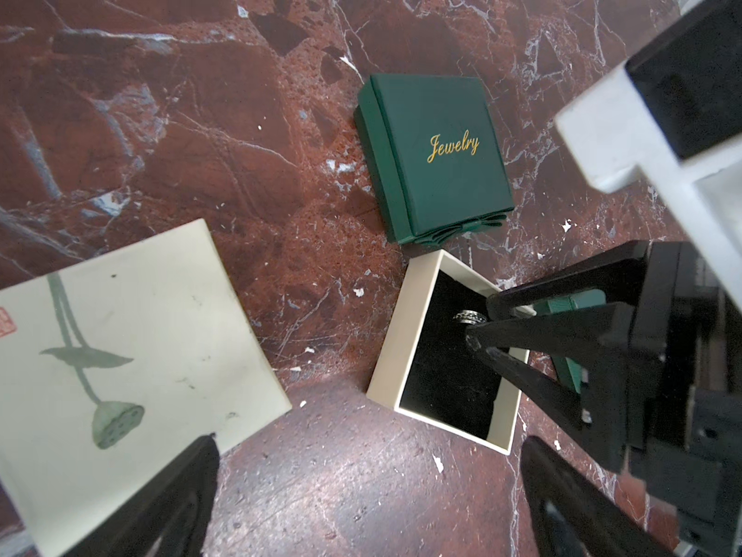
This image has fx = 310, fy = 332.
Judging by the wrist camera, the tool tip reaches alignment with the green Jewelry box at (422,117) by moving up.
To be level with the green Jewelry box, the gripper must still advance 13.4 cm.
Relative to my fingers, the green Jewelry box is on my right.
